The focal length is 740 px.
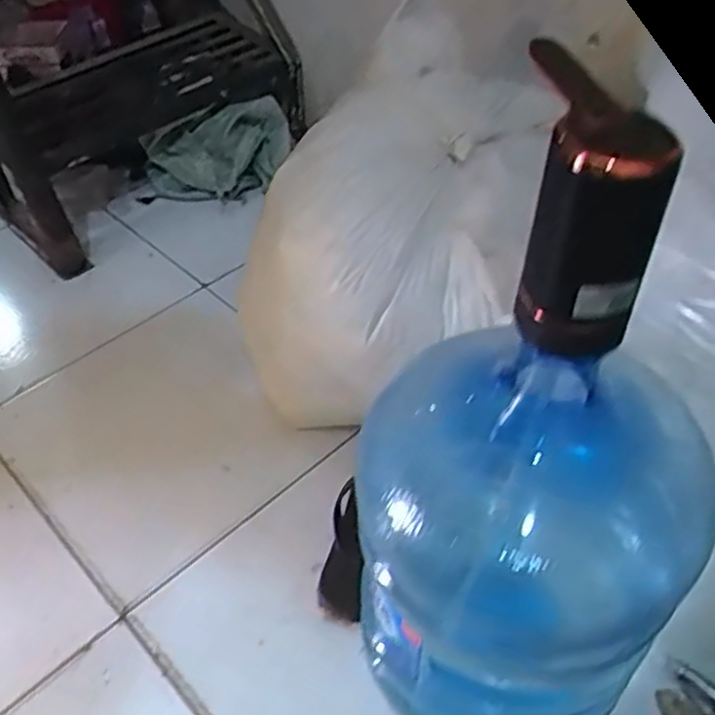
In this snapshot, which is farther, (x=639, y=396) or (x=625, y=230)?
(x=639, y=396)

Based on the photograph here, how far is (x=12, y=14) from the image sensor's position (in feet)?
4.967

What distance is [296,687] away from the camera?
79.1 cm

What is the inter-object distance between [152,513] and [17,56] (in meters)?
0.886

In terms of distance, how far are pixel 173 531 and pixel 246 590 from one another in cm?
26.9

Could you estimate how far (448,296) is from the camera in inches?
30.15

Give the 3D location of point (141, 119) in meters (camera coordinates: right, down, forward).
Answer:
(-0.388, -0.428, 1.323)

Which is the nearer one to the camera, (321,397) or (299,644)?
(299,644)

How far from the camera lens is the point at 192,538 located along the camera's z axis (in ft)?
3.504

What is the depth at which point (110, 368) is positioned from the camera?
4.480 ft

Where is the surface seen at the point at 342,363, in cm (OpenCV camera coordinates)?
(-1.6, 0.7, 79.7)

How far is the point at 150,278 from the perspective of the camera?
126.9cm

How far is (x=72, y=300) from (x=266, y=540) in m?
0.604

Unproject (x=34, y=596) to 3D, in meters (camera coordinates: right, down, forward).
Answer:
(-0.371, 0.275, 0.846)

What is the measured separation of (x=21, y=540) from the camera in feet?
2.933

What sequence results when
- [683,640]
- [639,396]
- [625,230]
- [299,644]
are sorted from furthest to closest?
[299,644] → [683,640] → [639,396] → [625,230]

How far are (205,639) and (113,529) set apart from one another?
1.050 feet

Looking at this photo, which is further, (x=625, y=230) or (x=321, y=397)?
(x=321, y=397)

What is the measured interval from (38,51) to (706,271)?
1.228 m

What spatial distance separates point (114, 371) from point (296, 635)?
0.736 metres

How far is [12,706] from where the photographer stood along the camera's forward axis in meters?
0.764

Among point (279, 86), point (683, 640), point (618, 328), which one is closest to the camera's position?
point (618, 328)

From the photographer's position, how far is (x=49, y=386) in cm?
138.2
